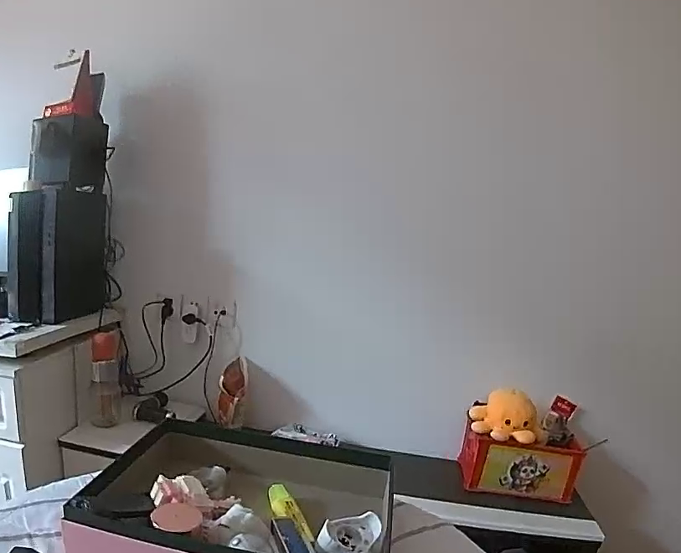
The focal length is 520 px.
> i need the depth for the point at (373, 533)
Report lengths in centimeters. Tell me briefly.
I'd estimate 40.6 cm.
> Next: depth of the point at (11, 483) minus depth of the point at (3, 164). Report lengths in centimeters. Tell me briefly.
About -53.1 cm.
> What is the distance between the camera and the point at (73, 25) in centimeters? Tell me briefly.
Approximately 150.5 cm.
